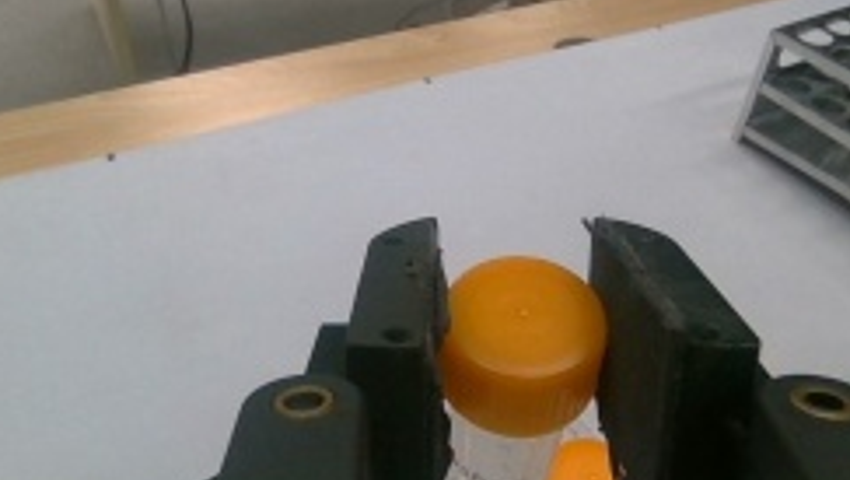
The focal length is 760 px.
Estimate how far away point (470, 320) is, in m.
0.10
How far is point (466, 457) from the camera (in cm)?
10.8
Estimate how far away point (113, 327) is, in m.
0.33
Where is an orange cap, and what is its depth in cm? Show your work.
Pixel: (526, 334)
Edge pixels: (507, 435), (538, 259)
Span in pixels = √((538 - 507)² + (435 - 259)²) = 179 px
Real span ≈ 2.5 cm
Depth = focal length × real span / span in pixels = 760 × 2.5 / 179 = 10.6 cm
